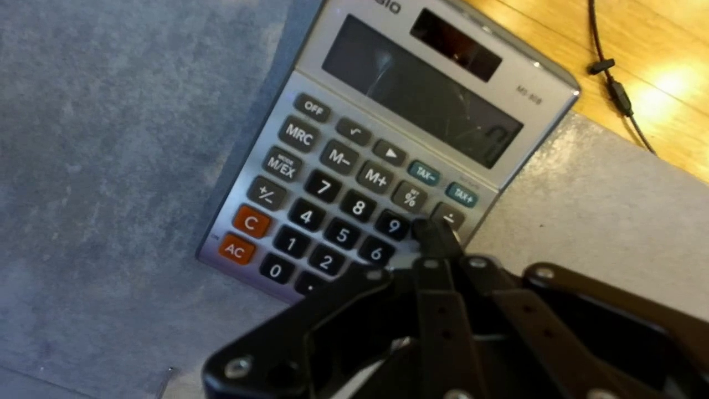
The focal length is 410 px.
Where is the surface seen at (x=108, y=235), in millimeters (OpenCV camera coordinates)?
(-113, 15, 184)

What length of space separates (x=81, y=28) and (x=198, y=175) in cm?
7.4

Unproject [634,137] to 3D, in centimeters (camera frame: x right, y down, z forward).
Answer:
(71.7, -16.7, 105.6)

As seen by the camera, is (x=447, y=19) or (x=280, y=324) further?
(x=447, y=19)

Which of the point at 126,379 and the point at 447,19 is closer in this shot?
the point at 447,19

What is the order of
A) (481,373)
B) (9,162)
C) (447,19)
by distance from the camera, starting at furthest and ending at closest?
(9,162) > (447,19) > (481,373)

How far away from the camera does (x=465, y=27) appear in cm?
15.5

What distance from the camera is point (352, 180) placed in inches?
6.82

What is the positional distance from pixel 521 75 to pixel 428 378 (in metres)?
0.130

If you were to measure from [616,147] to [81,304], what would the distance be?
0.860 ft

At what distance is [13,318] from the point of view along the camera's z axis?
188 millimetres

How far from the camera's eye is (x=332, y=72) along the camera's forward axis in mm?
162

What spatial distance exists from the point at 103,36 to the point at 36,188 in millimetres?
72

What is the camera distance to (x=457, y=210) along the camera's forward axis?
0.585 feet

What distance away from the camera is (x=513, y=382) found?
0.083 metres

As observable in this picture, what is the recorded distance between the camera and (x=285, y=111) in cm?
16.4

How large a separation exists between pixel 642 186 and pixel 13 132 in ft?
0.939

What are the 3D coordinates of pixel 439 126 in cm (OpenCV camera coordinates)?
(3.4, -3.1, 17.0)

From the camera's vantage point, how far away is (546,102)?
0.164 m

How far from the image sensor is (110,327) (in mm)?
193

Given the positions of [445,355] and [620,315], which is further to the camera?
[620,315]

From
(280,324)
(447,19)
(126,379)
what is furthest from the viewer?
(126,379)

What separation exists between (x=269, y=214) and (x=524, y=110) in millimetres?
115
